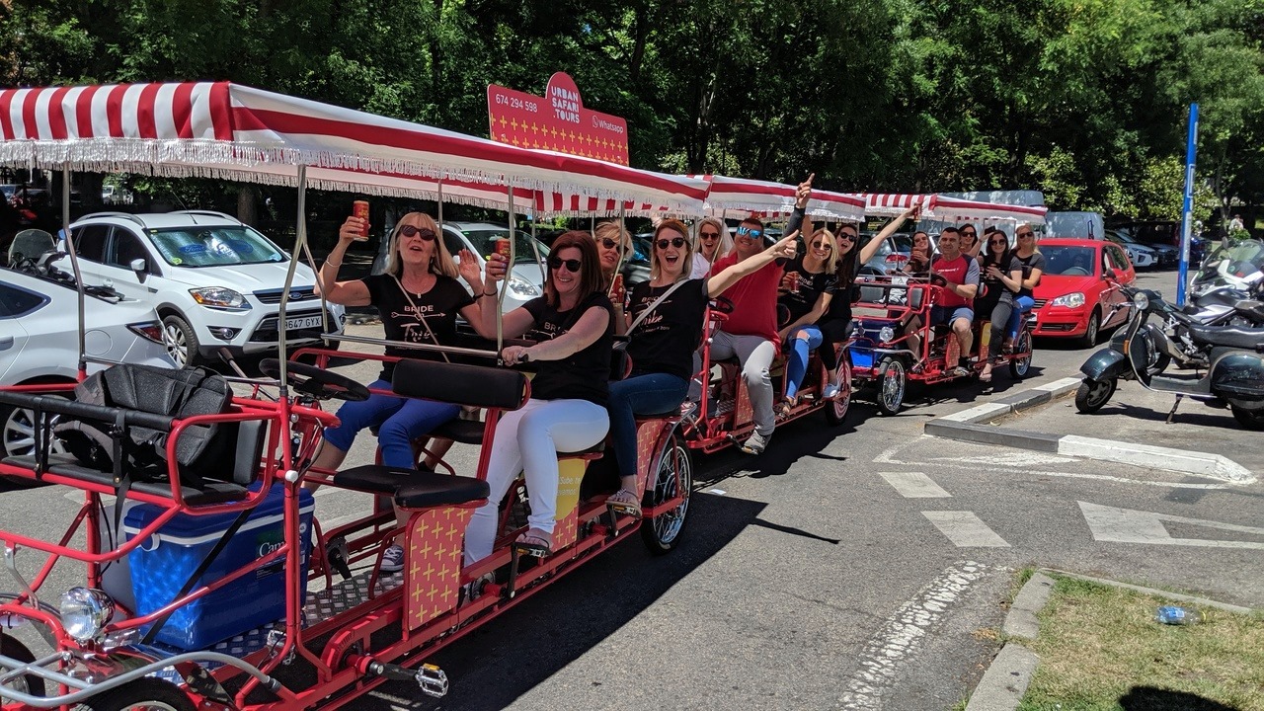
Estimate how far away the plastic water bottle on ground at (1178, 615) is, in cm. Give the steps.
Edge pixels: (1156, 614), (1200, 616)
Real size ≈ 22.5 cm
Size in the image = sqrt((1200 - 1156)^2 + (616 - 614)^2) = 44 px
Focal length ≈ 970 px
Distance from the camera = focal length * real size / size in the image = 970 * 22.5 / 44 = 496.0 cm
